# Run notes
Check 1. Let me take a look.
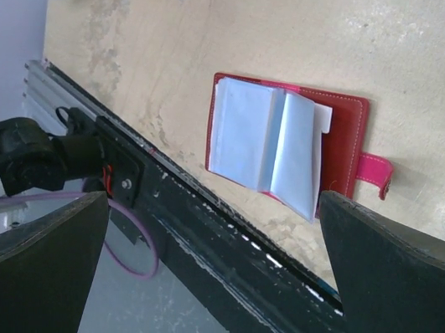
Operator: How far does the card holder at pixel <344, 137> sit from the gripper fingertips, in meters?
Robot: 0.164 m
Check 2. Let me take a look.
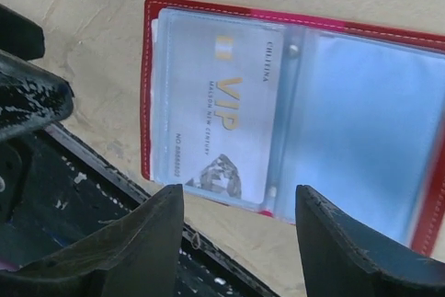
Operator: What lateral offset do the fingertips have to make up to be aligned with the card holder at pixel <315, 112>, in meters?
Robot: 0.034 m to the right
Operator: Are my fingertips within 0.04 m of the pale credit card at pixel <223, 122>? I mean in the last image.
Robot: No
